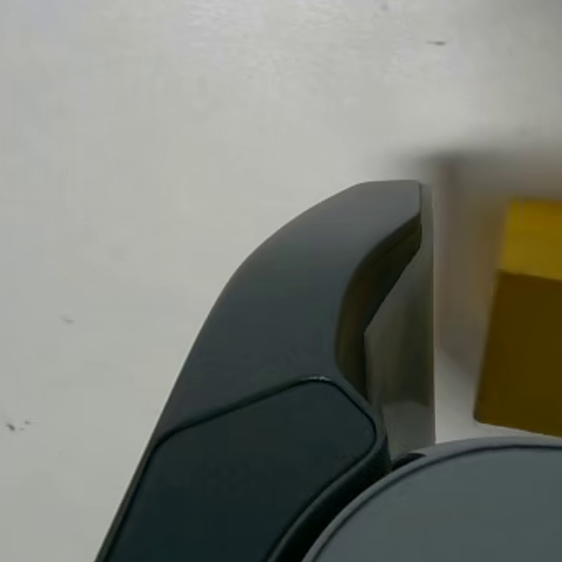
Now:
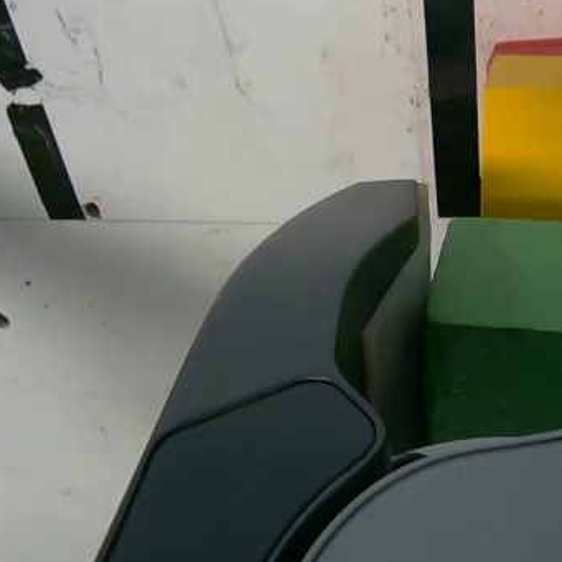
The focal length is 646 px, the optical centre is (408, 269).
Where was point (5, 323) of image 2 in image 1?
out of view
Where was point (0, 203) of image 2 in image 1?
out of view
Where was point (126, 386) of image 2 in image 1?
out of view
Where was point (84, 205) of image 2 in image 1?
out of view
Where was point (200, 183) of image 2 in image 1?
out of view
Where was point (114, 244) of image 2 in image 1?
out of view
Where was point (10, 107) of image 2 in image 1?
out of view
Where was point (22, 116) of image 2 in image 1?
out of view
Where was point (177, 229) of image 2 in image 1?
out of view
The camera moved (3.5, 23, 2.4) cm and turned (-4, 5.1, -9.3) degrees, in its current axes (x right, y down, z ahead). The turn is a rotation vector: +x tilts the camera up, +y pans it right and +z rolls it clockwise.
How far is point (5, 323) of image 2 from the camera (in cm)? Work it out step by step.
Same point in image 1: out of view, so can't triangulate
Estimated depth ~ 34.9 cm
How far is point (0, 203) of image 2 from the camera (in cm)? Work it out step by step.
Same point in image 1: out of view, so can't triangulate
Estimated depth ~ 30.8 cm
